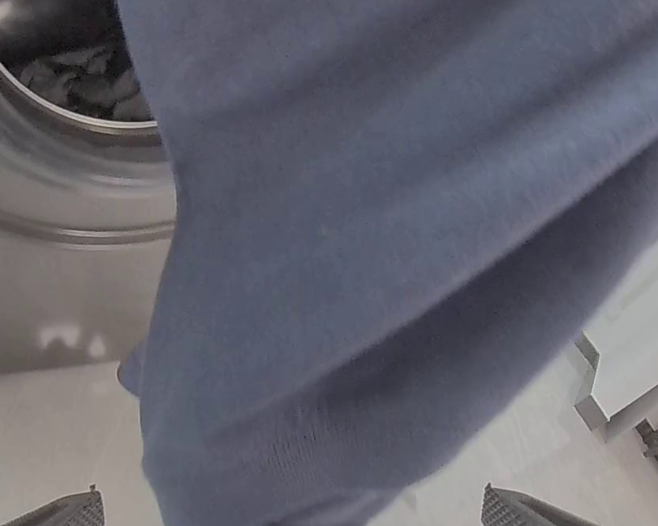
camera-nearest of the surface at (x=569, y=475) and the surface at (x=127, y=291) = surface at (x=127, y=291)
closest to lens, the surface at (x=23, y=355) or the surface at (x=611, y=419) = surface at (x=23, y=355)
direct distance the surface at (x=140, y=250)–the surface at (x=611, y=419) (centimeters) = 203
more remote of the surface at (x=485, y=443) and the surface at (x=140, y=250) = surface at (x=485, y=443)
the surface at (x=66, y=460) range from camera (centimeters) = 38
